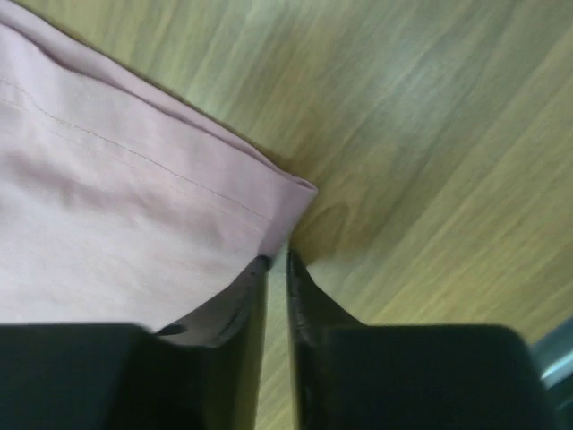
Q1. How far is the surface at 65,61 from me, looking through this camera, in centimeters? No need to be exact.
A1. Somewhere near 12 cm.

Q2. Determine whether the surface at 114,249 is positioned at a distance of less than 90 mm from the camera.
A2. No

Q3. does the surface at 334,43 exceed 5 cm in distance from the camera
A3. Yes

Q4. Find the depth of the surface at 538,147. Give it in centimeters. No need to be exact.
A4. I'd estimate 12 cm.

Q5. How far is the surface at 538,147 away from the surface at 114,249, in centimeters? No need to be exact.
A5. Estimated: 17 cm.

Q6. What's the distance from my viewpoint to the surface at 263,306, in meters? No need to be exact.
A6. Approximately 0.13 m.

